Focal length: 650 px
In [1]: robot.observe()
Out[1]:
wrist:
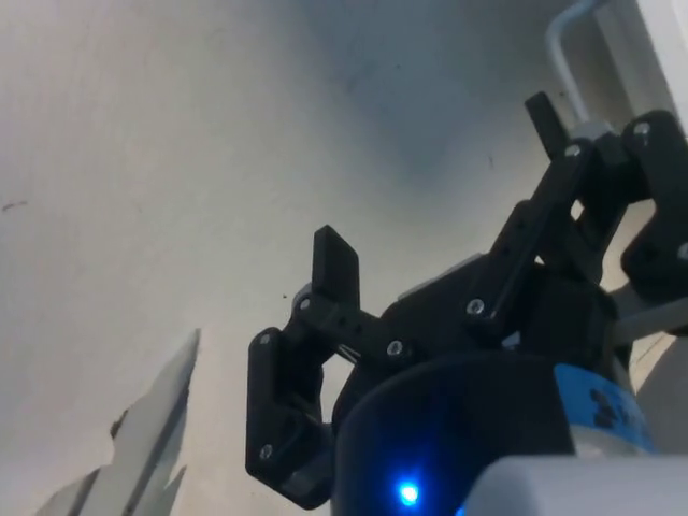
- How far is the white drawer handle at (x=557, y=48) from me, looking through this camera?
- Around 499 mm
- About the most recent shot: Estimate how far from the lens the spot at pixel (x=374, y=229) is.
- Around 514 mm
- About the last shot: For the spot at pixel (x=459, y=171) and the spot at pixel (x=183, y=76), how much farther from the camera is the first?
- Around 78 mm
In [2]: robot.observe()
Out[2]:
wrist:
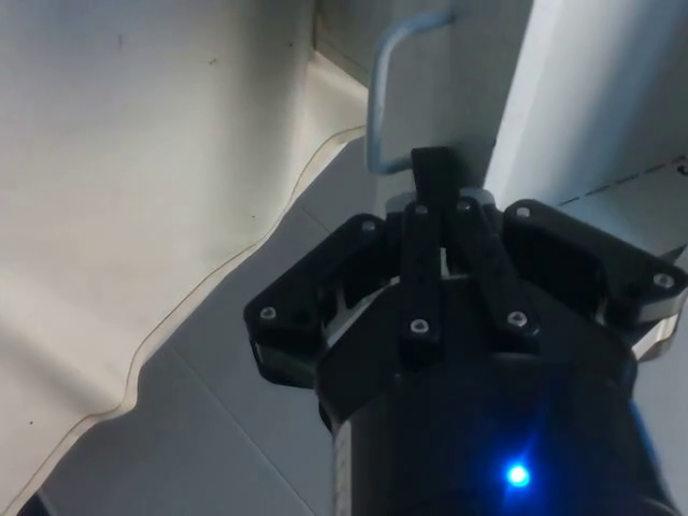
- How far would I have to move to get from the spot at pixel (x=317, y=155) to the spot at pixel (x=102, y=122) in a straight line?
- Around 239 mm
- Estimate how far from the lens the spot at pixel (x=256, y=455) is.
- Around 1259 mm
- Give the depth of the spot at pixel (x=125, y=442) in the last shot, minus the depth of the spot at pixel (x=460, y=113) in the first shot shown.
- 838 mm
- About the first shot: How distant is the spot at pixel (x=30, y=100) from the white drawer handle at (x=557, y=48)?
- Around 374 mm
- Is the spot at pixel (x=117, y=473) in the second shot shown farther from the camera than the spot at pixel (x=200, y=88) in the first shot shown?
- Yes
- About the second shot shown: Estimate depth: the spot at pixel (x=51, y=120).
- Around 423 mm
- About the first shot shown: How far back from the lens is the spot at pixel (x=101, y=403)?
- Around 502 mm
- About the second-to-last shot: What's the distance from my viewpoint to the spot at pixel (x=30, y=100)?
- Around 419 mm
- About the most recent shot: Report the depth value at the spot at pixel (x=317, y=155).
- Around 646 mm
